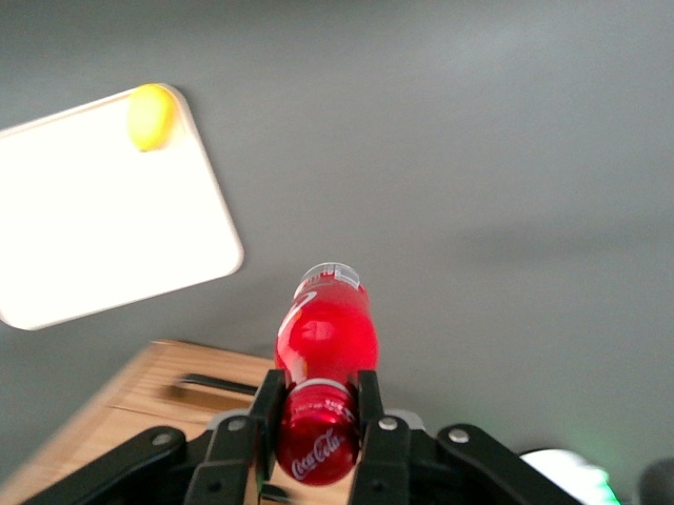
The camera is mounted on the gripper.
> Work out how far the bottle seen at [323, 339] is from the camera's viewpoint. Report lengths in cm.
16.0
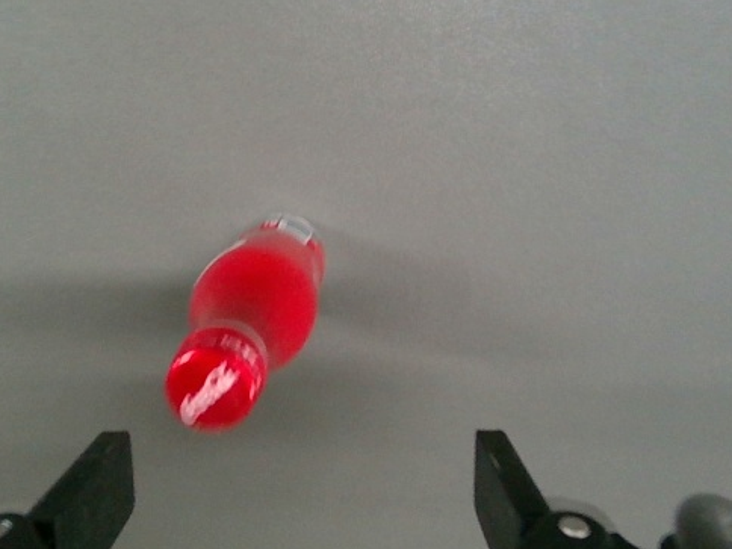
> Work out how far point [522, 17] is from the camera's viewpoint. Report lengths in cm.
30.9
